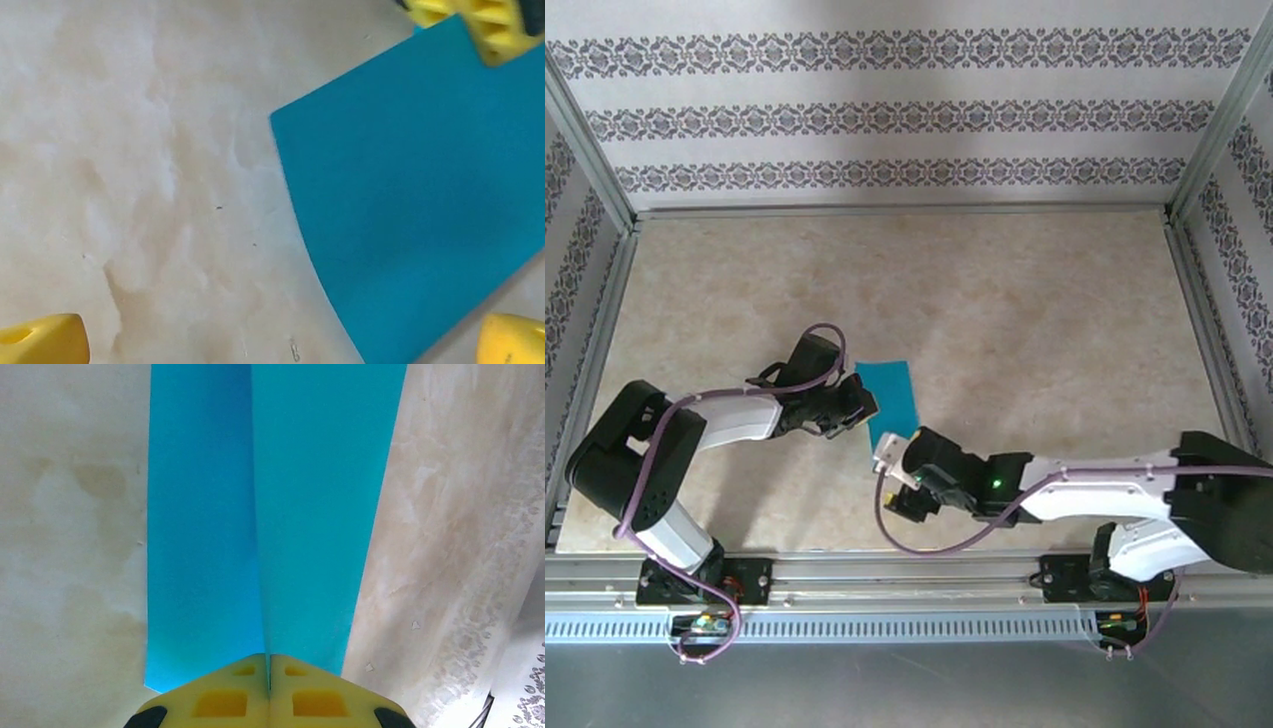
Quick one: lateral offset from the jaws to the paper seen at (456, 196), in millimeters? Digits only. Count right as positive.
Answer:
+59
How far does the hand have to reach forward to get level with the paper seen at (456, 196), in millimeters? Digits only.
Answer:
65
